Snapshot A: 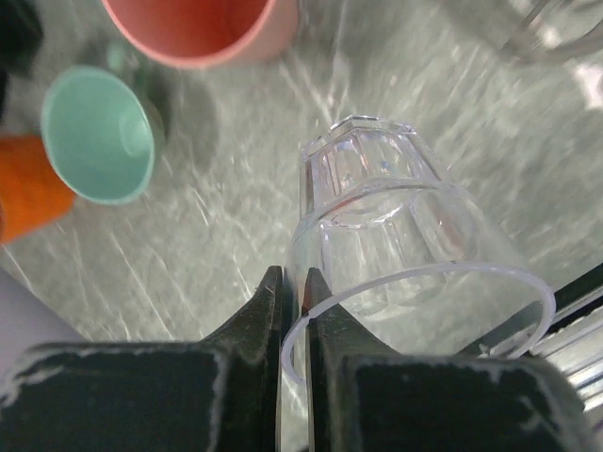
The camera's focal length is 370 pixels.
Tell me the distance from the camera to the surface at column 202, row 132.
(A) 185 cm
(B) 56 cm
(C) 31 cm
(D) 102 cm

(C)

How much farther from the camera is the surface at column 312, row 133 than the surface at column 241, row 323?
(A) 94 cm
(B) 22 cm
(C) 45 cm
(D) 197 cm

(B)

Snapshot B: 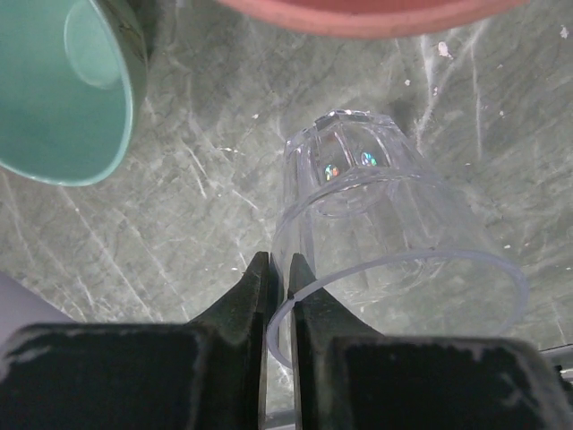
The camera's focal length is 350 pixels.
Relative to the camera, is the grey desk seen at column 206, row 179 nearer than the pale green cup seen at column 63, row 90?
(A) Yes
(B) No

(B)

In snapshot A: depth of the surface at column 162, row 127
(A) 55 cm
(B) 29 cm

(B)

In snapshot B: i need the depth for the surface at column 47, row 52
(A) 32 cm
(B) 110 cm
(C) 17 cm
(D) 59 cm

(C)

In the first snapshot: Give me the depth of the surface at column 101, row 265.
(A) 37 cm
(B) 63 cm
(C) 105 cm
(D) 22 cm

(A)

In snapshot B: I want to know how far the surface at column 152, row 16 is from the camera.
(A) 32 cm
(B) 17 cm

(B)

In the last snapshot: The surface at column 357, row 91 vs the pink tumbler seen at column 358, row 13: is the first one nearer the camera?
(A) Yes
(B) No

(B)

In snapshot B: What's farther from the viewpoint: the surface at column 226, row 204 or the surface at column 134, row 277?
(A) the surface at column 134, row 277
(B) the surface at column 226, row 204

(A)

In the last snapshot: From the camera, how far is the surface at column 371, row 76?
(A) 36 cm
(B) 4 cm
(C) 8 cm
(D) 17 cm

(D)

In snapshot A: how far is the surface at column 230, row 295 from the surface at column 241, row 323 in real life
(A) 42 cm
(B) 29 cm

(B)

